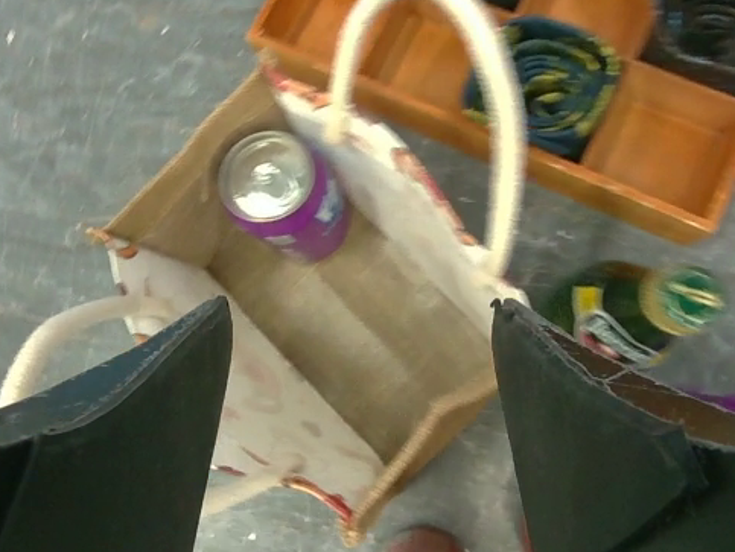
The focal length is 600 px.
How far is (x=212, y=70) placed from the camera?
477 millimetres

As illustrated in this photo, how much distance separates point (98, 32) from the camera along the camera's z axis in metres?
0.50

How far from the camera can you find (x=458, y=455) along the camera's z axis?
1.343 ft

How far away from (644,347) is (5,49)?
550mm

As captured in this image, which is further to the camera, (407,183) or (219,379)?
(407,183)

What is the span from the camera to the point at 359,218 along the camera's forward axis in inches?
17.27

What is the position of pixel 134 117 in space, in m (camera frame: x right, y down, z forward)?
(-0.191, -0.129, 0.479)

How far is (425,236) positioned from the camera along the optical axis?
1.160 feet

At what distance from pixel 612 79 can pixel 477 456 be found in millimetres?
263

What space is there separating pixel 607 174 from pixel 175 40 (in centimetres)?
36.0

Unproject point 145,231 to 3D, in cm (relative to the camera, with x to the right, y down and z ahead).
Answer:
(-12.1, -2.4, 32.3)

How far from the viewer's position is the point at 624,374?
3.89 inches

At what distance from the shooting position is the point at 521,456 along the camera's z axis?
0.12 m

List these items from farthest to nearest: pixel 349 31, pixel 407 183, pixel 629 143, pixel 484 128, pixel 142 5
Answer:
1. pixel 142 5
2. pixel 629 143
3. pixel 484 128
4. pixel 407 183
5. pixel 349 31

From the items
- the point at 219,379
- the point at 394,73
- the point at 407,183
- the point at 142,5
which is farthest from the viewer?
the point at 142,5

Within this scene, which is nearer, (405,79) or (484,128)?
(484,128)

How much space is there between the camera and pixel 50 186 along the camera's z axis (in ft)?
1.57

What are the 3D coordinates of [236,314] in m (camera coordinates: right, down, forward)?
(-0.095, 0.027, 0.430)

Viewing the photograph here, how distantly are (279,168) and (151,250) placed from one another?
0.09 meters

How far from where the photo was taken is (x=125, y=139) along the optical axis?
0.48 metres

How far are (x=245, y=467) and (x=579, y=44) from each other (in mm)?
329

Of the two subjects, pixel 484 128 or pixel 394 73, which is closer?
pixel 484 128
